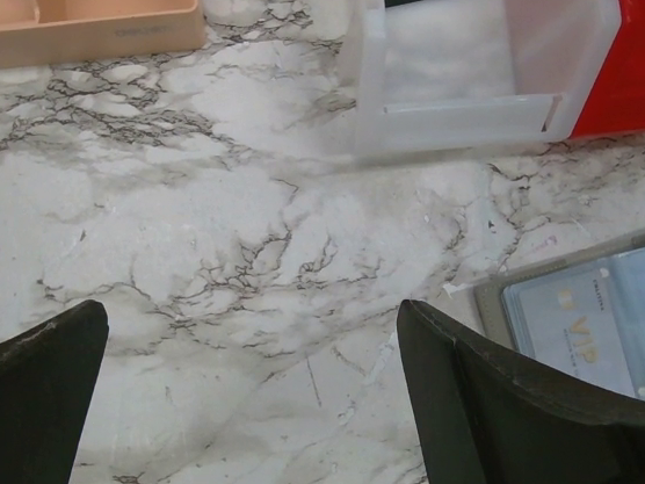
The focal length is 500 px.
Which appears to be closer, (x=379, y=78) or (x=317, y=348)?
(x=379, y=78)

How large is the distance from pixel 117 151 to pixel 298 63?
0.395ft

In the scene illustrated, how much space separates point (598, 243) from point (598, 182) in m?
0.037

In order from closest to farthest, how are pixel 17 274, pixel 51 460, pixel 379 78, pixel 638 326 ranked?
pixel 51 460 < pixel 379 78 < pixel 17 274 < pixel 638 326

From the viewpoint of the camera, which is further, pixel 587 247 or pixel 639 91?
pixel 587 247

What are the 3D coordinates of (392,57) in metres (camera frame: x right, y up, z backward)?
(0.042, 0.112, -0.311)

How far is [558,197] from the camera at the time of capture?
0.318 m

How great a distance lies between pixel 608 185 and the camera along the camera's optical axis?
32.3 centimetres

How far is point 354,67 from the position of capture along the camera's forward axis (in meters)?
0.266

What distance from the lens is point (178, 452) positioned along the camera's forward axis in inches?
10.89

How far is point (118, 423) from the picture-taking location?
27.4cm

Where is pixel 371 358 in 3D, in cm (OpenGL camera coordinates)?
(2.8, -6.8, -29.5)

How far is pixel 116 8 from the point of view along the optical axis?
11.46 inches

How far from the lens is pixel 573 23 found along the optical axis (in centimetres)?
26.3

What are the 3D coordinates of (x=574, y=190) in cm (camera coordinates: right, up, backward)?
(15.3, 3.1, -32.0)

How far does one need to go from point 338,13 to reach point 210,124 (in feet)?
0.344

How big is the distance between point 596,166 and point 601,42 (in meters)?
0.094

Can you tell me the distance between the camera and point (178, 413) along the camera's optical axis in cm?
27.8

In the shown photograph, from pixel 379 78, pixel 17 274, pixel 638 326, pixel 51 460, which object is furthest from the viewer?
pixel 638 326

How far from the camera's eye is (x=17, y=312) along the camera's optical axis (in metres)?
0.272

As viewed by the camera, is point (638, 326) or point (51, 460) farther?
point (638, 326)

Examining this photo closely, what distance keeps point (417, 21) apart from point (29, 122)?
0.241 meters

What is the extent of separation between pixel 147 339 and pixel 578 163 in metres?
0.280
